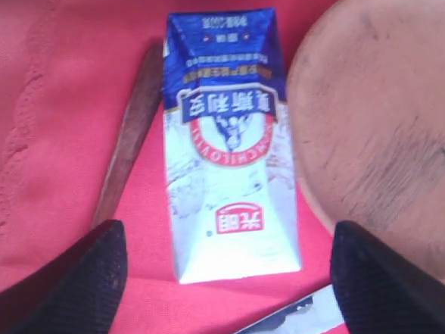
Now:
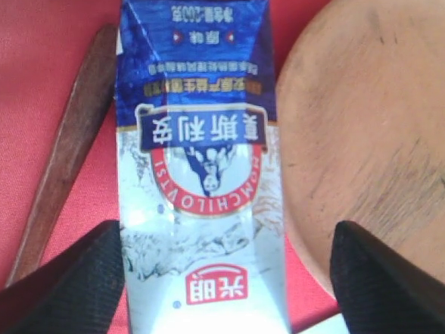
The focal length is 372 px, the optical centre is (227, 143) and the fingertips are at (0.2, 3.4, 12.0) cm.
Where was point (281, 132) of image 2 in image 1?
[294, 113]
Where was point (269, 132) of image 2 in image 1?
[280, 108]
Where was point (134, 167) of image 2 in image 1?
[176, 137]
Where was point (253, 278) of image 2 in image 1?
[267, 214]
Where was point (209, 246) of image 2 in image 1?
[232, 189]
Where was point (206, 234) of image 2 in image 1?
[230, 180]
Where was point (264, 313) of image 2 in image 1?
[276, 243]
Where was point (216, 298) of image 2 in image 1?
[239, 229]
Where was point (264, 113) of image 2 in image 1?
[274, 92]
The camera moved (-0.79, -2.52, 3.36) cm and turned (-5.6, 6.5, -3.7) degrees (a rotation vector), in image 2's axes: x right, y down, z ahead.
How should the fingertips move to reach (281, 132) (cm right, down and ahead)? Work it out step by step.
Same point in image 1: (294, 113)
Lens distortion: small
Without the rotation = (294, 113) rotated by (5.6, -6.5, 3.7) degrees = (255, 80)
Parallax in y = 80 − 132 = -52 px
Pixels from centre = 80 − 143 = -63 px
Depth = (focal length × move down − pixels from centre × move ahead) / parallax = (372 × (-2.52) − (-63) × 3.36) / (-52) = (-937.44 − (-211.68)) / (-52) = -725.76 / (-52) = 14.0 cm
Right of the camera = (x − centre x) × depth / focal length = (281 − 227) × 14.0 / 372 = 2.0 cm
Down from the camera = (y − centre y) × depth / focal length = (132 − 143) × 14.0 / 372 = -0.4 cm
From the fingertips = (right, down, depth) − fingertips = (2.0, -0.4, 14.0) − (0.2, 3.4, 12.0) = (1.8, -3.8, 2.0) cm
Would closing now pinch that exact spot? no
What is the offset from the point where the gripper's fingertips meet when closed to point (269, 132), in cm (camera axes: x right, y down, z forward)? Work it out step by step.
Same point in image 1: (280, 108)
Lens distortion: small
Without the rotation = (280, 108) rotated by (5.6, -6.5, 3.7) degrees = (241, 74)
Parallax in y = 74 − 132 = -58 px
Pixels from centre = 74 − 143 = -69 px
Depth = (focal length × move down − pixels from centre × move ahead) / parallax = (372 × (-2.52) − (-69) × 3.36) / (-58) = (-937.44 − (-231.84)) / (-58) = -705.6 / (-58) = 12.2 cm
Right of the camera = (x − centre x) × depth / focal length = (269 − 227) × 12.2 / 372 = 1.4 cm
Down from the camera = (y − centre y) × depth / focal length = (132 − 143) × 12.2 / 372 = -0.4 cm
From the fingertips = (right, down, depth) − fingertips = (1.4, -0.4, 12.2) − (0.2, 3.4, 12.0) = (1.2, -3.8, 0.2) cm
Would closing now pinch that exact spot? no
